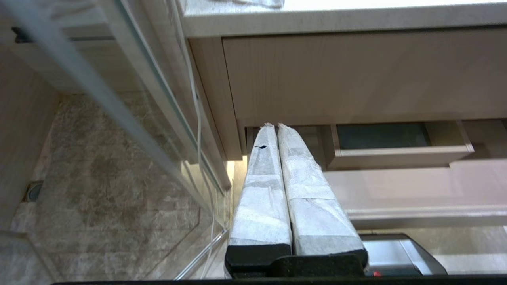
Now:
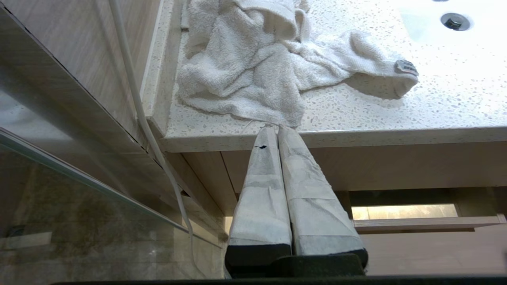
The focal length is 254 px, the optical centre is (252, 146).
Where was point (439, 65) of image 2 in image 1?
out of view
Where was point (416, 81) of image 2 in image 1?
out of view
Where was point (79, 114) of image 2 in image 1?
out of view
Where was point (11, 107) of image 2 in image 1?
out of view
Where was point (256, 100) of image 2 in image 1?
out of view
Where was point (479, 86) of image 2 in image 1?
out of view
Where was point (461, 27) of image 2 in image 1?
out of view
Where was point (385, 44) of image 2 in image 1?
out of view
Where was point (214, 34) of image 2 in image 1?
out of view
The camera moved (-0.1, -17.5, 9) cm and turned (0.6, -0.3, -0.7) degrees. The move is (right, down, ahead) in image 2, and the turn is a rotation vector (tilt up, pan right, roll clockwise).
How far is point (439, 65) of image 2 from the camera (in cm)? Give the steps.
Match in image 1: out of view, so can't triangulate
Depth by eye ~ 31.0 cm
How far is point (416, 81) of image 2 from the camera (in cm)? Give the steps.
Match in image 1: out of view, so can't triangulate
Depth by eye ~ 26.8 cm
